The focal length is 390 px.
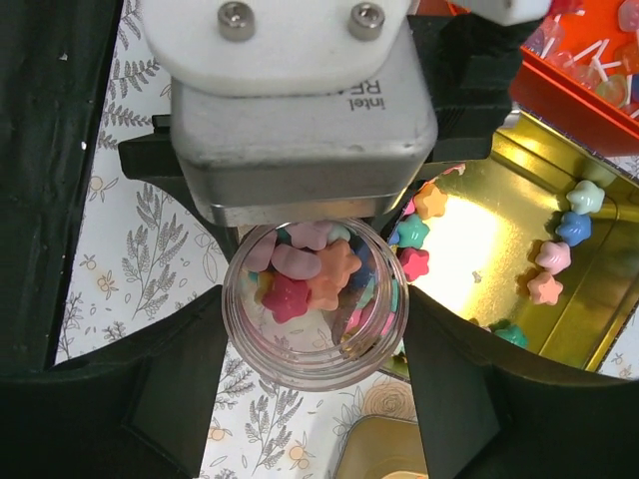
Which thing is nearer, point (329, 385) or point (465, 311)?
point (329, 385)

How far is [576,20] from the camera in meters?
0.260

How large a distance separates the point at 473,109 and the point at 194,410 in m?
0.098

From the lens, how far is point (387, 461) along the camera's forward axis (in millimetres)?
247

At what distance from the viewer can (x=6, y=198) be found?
0.238 metres

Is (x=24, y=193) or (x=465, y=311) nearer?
(x=24, y=193)

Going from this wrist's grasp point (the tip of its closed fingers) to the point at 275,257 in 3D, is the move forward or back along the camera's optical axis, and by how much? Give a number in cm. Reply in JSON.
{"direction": "forward", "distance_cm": 4.1}

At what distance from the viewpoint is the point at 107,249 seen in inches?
9.79

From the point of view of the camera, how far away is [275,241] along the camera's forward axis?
7.52 inches

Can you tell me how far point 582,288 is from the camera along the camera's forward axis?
0.925ft

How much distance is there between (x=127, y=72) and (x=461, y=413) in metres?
0.252

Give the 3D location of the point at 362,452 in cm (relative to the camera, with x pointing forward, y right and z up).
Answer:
(26.8, 3.0, -14.4)

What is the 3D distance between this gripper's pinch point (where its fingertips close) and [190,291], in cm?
14.0

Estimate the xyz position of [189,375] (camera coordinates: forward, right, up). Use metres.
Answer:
(0.100, -0.033, -0.034)

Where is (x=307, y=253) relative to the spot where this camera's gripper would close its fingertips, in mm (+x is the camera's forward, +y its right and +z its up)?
(41, -5, 14)

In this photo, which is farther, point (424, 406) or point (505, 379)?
point (424, 406)

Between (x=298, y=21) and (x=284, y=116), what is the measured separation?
1.6cm

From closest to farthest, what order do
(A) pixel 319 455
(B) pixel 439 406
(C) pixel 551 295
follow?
(B) pixel 439 406
(C) pixel 551 295
(A) pixel 319 455

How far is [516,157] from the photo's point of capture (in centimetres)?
27.1

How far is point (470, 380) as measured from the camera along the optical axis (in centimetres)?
7.9

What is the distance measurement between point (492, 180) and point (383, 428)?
192mm

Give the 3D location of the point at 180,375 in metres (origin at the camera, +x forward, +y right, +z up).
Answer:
(0.094, -0.033, -0.032)

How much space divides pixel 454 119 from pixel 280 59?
3.2 centimetres

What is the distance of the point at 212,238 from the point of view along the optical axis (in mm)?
256

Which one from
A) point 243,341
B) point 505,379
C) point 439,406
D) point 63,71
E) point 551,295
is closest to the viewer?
point 505,379

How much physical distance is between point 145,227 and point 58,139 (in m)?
0.073

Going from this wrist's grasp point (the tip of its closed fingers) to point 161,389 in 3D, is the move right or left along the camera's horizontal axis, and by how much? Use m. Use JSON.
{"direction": "left", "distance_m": 0.032}
